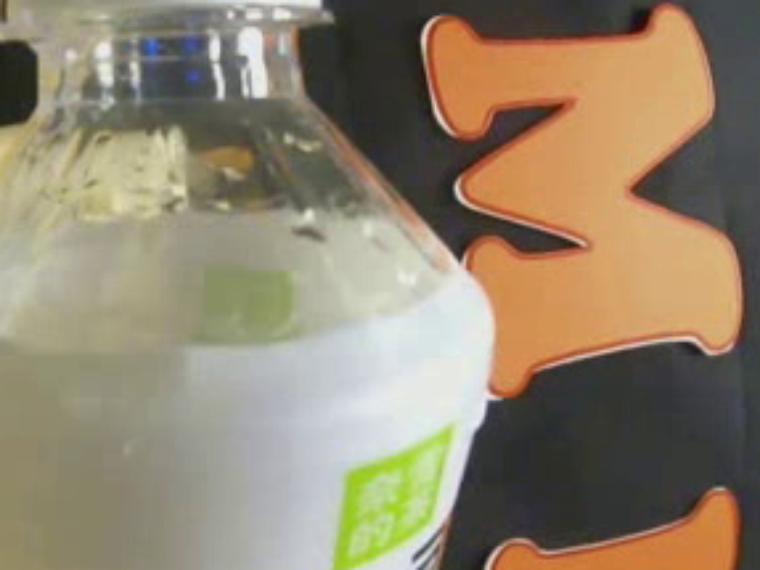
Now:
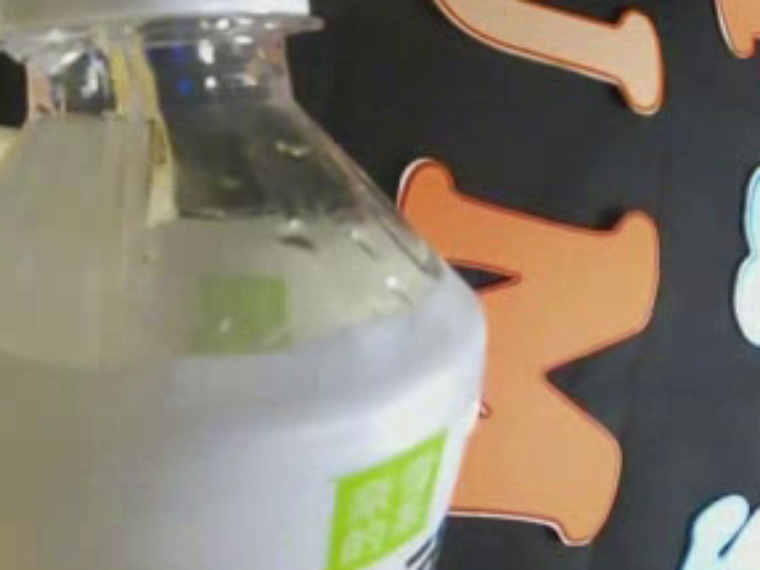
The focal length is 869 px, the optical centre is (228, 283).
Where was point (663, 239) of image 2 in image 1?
[698, 25]
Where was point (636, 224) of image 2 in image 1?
[667, 17]
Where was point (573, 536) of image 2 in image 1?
[715, 345]
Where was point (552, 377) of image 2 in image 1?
[637, 191]
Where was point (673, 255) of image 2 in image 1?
[714, 38]
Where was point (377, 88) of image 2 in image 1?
out of view
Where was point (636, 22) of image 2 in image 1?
out of view
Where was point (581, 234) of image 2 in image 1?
[616, 43]
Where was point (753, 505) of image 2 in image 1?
out of view
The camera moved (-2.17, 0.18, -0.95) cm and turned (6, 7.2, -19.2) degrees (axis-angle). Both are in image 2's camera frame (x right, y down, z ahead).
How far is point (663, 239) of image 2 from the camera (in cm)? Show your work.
Same point in image 1: (698, 25)
Lens distortion: too large to triangulate
Depth ≈ 81.2 cm
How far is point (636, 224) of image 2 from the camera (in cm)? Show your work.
Same point in image 1: (667, 17)
Lens distortion: too large to triangulate
Depth ≈ 80.2 cm
